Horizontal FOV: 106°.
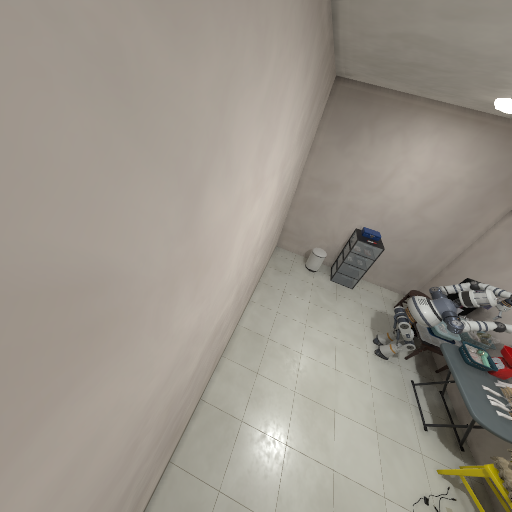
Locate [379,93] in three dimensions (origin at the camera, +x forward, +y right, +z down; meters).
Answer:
(2.173, 1.396, -1.837)

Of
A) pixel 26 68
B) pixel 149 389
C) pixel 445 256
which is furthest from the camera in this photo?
pixel 445 256

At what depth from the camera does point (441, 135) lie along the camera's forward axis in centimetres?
219.0

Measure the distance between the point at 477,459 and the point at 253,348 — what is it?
226.5cm

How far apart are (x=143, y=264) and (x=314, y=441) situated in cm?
216.5

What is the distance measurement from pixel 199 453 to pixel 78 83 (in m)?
2.104

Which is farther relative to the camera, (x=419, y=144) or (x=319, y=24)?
(x=419, y=144)

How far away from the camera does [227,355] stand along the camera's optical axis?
6.657ft

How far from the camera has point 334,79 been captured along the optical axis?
2.224m

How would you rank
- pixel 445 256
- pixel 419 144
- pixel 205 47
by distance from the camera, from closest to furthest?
pixel 205 47 → pixel 419 144 → pixel 445 256

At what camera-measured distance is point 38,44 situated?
0.462 ft

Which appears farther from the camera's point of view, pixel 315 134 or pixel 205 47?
pixel 315 134

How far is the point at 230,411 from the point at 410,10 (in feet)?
8.629

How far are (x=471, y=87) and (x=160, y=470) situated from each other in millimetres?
3391

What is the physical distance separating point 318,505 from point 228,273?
6.093ft

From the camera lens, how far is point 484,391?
5.296ft

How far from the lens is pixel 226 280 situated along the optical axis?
0.967 metres

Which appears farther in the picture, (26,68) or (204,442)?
(204,442)

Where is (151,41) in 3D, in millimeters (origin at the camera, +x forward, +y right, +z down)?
(212, -116, -237)

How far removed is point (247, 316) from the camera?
2.437m

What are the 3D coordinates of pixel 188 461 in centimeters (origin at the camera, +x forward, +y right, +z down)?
(141.1, -49.5, 150.8)

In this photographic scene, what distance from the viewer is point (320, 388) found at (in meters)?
1.977

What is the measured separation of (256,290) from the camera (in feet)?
9.173
